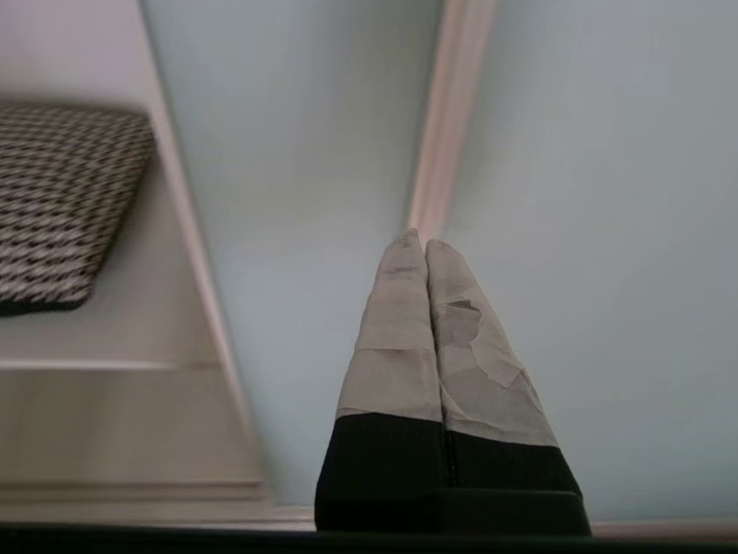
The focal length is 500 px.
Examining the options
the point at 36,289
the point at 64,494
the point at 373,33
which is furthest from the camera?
the point at 64,494

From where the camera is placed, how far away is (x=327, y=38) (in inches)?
10.46

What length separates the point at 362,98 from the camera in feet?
0.959

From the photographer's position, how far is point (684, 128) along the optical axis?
0.309 meters

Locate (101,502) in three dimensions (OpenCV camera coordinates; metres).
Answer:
(-0.495, 0.417, 0.912)

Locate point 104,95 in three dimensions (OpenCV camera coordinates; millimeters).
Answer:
(-435, -299, 813)

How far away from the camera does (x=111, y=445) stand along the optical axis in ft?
3.167

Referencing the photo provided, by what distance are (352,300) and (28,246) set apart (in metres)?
0.411

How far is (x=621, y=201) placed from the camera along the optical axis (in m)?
0.356

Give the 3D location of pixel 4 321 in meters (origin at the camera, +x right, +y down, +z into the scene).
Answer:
(-0.454, 0.055, 0.615)

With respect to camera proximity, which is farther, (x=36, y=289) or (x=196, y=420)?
(x=196, y=420)

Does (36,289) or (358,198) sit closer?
(358,198)

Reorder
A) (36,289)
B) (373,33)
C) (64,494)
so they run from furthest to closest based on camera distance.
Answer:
(64,494) → (36,289) → (373,33)

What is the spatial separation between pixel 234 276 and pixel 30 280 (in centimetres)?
31.9

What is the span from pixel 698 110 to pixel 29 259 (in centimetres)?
66.2

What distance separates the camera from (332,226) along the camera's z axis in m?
0.373

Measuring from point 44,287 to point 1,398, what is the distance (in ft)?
1.967

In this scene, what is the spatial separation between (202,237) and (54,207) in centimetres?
35.0

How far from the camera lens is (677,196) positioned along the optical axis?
1.158 ft

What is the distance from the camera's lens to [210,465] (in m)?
0.966

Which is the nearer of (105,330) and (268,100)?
(268,100)

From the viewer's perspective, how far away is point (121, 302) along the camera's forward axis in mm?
655

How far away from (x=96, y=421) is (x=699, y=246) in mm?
1051
